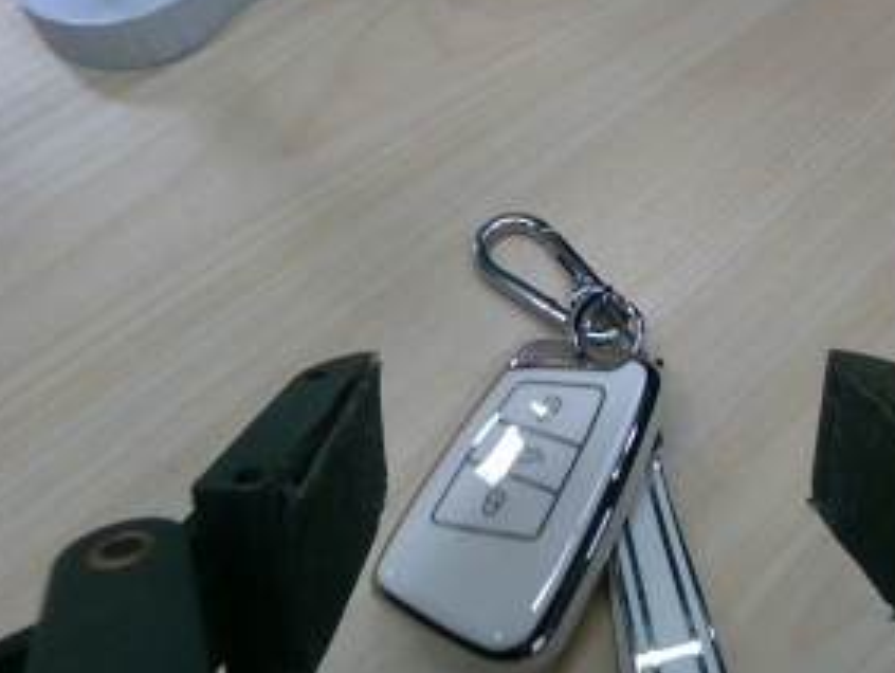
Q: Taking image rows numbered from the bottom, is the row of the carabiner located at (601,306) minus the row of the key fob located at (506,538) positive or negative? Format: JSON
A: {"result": "positive"}
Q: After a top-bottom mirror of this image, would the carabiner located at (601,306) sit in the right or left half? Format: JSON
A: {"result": "right"}
